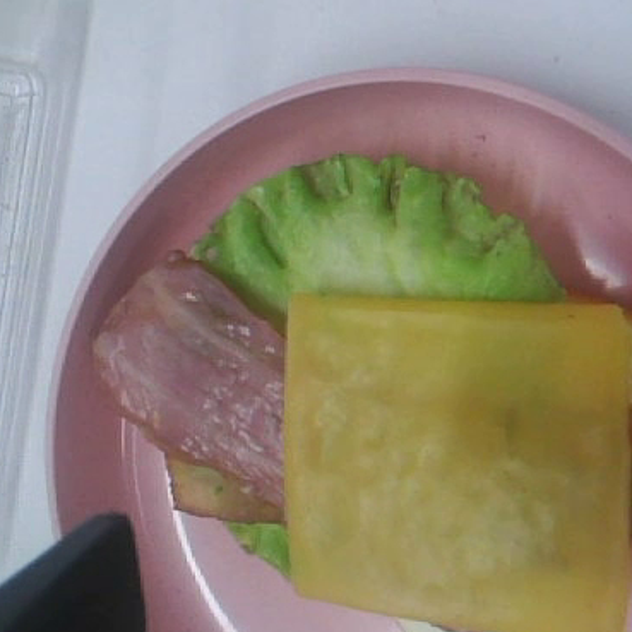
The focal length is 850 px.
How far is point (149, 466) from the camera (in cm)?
26.3
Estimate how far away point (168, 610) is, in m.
0.263
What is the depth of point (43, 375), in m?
0.288
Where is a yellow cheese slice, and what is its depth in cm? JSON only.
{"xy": [458, 442], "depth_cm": 20.4}
